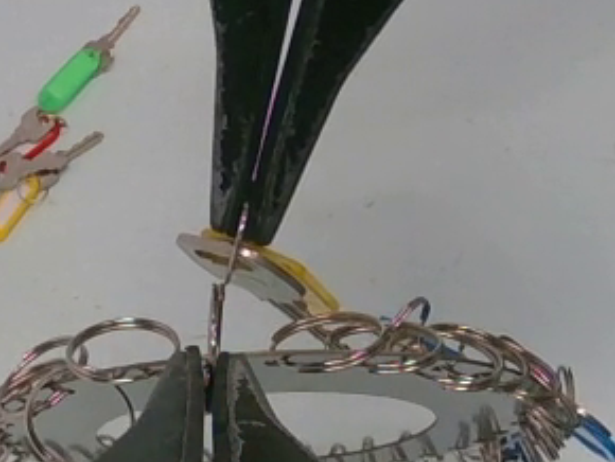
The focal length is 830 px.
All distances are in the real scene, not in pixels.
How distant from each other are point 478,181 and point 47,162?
9.76 inches

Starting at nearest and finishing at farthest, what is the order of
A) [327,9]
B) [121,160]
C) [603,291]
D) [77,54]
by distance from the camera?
1. [327,9]
2. [603,291]
3. [121,160]
4. [77,54]

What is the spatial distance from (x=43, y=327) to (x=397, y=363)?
12.56 inches

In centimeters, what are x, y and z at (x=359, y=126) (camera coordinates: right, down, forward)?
(2.6, -5.5, 44.2)

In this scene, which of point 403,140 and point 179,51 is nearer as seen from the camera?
point 403,140

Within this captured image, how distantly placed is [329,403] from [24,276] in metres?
0.197

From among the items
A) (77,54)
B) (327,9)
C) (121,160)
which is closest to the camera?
(327,9)

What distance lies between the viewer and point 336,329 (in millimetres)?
183

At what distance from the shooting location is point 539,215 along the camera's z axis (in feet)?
1.305

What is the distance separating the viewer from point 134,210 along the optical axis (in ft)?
1.508

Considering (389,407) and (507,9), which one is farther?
(507,9)

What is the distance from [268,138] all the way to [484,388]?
0.089 meters

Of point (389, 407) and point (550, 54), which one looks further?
point (550, 54)

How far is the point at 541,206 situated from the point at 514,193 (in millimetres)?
14

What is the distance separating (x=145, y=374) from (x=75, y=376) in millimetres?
16

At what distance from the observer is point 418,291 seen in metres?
0.399

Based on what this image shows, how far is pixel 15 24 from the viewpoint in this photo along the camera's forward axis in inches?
21.40

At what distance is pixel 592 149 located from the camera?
403 mm

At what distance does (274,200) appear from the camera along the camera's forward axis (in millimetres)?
147

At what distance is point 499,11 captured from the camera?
1.460 ft

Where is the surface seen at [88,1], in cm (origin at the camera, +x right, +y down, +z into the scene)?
(-14.3, -14.9, 53.2)

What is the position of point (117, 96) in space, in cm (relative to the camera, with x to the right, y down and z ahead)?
(-11.5, -8.1, 49.5)

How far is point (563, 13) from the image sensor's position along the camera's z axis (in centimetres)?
43.5
